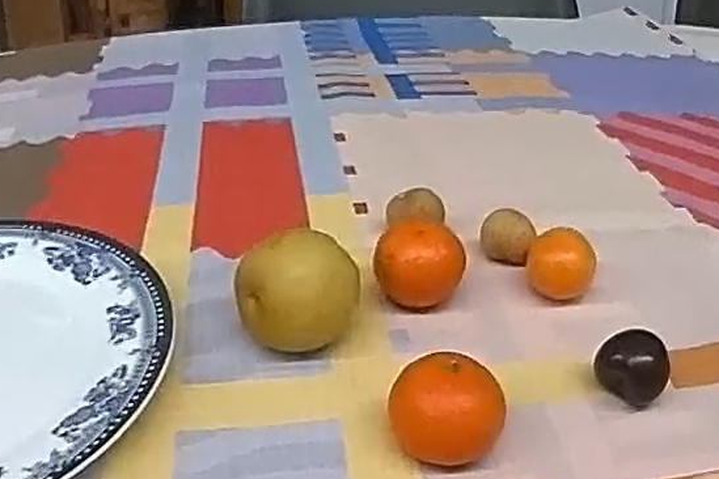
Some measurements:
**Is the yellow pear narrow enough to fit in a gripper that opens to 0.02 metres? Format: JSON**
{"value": false}

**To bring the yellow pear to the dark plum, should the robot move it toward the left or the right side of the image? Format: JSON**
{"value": "right"}

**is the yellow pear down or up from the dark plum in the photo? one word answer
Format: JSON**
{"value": "up"}

